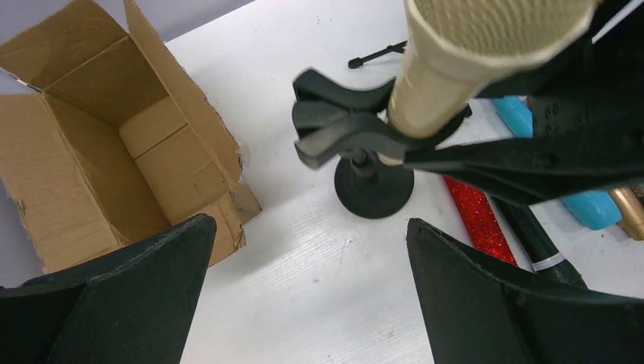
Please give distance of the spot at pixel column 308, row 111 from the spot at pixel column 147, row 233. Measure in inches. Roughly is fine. 12 in or so.
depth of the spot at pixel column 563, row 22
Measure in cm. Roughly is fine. About 8 cm.
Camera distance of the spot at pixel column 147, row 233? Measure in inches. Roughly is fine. Around 16 in.
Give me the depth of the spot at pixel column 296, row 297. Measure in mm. Somewhere near 451 mm.
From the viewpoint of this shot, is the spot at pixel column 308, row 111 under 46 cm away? Yep
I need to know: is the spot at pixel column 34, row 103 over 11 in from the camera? Yep
